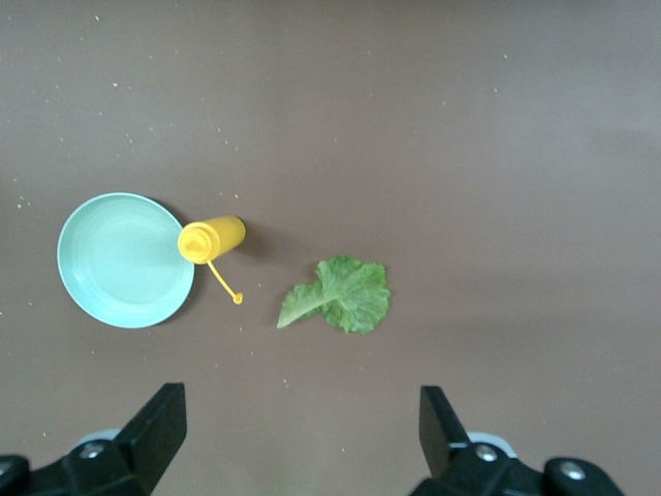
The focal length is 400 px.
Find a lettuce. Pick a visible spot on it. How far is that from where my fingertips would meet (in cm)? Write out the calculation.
Where the fingertips would meet: pixel (306, 395), depth: about 16.4 cm
Lettuce: pixel (343, 295), depth: about 58.2 cm
Ahead = object depth - fingertip depth = 58.2 - 16.4 = 41.8 cm
Right of the fingertips: about 2.5 cm
Down from the fingertips: about 0.6 cm
Straight-line distance = sqrt(ahead^2 + right^2 + down^2) = sqrt(41.8^2 + 2.5^2 + 0.6^2) = 41.9 cm
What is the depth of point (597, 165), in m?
0.57
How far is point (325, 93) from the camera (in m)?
0.56
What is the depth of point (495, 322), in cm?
60.9
